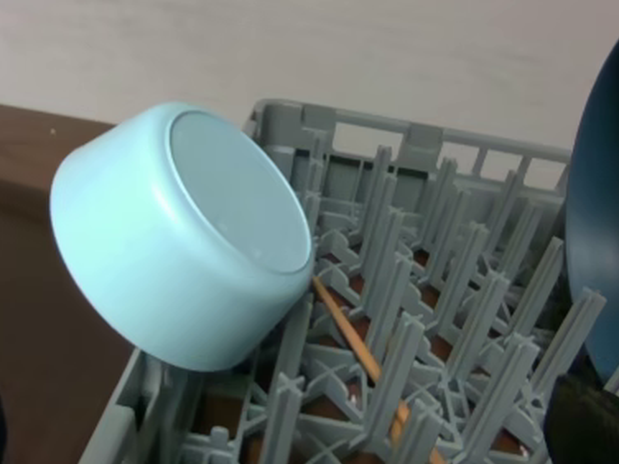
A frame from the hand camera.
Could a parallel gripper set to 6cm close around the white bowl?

No.

